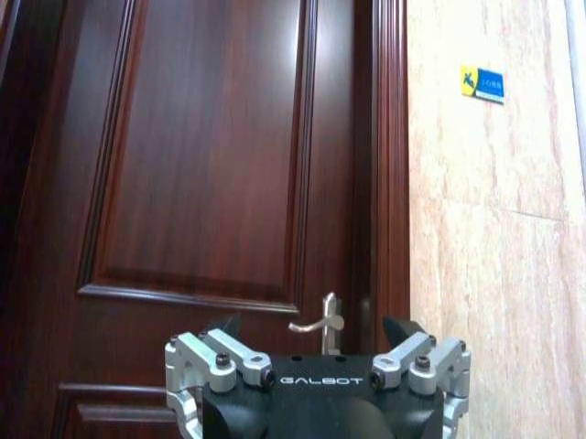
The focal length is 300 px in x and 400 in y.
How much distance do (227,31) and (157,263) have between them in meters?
0.435

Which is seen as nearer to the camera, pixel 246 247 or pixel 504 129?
pixel 246 247

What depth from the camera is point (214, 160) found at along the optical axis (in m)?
0.648

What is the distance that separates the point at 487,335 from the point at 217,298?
0.539 meters

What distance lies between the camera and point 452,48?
0.709 m

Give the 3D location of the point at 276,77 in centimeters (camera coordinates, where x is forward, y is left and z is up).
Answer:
(71.5, 4.7, 26.1)

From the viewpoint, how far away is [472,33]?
2.386ft

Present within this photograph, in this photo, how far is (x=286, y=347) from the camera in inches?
23.74

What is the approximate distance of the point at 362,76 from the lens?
2.340 ft

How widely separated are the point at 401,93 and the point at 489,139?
23.0cm

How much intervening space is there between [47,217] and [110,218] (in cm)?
10.3

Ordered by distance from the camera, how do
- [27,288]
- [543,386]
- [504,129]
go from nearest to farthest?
[27,288], [543,386], [504,129]

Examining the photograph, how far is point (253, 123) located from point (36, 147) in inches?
16.29

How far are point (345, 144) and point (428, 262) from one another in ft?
0.902

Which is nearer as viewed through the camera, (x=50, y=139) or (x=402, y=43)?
(x=50, y=139)

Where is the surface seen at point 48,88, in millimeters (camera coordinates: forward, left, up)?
(588, 489, 199)

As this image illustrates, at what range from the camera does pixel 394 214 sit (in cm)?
58.8

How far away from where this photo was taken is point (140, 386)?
1.768 ft

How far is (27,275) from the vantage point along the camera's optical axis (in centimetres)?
52.7

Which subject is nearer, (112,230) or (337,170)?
(112,230)

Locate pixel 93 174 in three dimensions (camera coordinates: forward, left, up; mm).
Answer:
(587, 400, 72)

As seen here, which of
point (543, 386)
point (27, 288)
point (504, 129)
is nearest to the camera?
point (27, 288)

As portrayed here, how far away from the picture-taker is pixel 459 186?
0.643m
